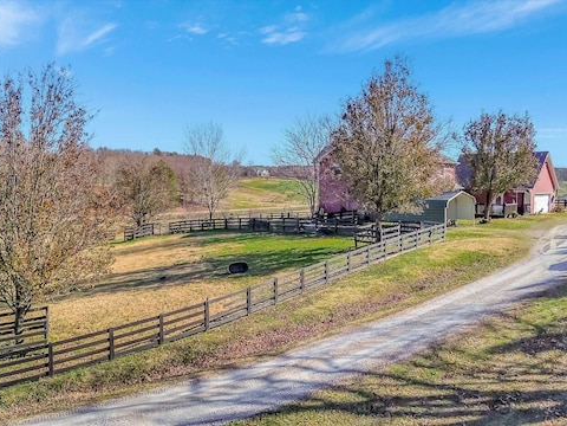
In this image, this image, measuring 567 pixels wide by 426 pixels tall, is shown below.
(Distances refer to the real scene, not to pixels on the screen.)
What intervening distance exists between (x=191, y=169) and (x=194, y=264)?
115 feet

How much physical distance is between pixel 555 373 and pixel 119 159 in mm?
63211

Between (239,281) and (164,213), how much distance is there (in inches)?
1312

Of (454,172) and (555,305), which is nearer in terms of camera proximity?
(555,305)

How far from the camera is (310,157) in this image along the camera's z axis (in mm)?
42430

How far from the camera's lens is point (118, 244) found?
131 feet

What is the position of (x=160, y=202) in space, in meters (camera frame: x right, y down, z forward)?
(-13.45, -1.09, 46.20)

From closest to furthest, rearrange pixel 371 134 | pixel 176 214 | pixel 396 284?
pixel 396 284
pixel 371 134
pixel 176 214

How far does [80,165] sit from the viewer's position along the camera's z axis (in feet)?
45.2

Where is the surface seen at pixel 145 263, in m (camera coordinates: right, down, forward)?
(-9.27, 3.39, 28.56)

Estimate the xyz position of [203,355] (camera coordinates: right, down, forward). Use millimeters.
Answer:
(-2354, 4210, 12523)

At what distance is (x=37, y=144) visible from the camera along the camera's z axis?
42.1ft

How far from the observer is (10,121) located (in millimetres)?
12392

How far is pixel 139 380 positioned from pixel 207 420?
11.9 feet

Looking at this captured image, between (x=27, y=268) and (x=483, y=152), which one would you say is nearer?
(x=27, y=268)

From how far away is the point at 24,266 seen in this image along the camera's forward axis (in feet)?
41.6

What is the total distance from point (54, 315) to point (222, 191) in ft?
115

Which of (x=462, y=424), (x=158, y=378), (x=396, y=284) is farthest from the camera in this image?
(x=396, y=284)

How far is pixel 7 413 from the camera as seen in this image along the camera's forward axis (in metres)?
9.83

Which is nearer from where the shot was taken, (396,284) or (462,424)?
(462,424)

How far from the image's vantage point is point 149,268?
26.8 metres

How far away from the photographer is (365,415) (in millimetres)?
8502

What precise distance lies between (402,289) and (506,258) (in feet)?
24.9
